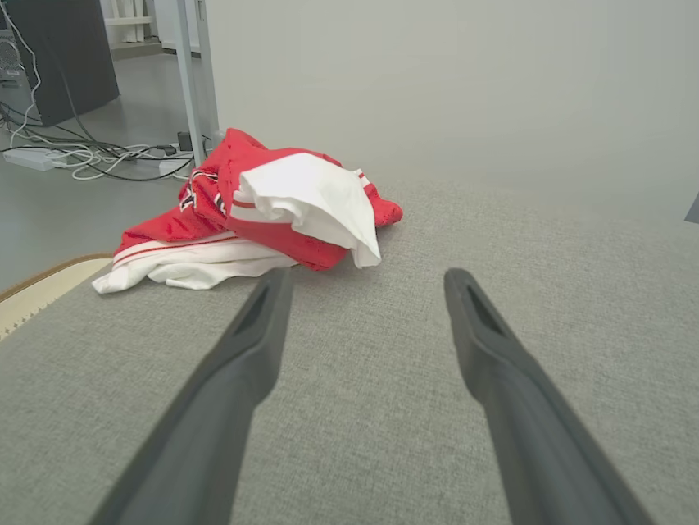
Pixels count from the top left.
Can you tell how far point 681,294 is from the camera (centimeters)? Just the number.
27.8
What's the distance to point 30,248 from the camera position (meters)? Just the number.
1.209
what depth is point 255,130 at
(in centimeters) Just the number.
94.1
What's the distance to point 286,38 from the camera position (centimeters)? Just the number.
79.1
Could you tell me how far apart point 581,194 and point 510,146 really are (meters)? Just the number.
0.156
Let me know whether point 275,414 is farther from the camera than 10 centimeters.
Yes.
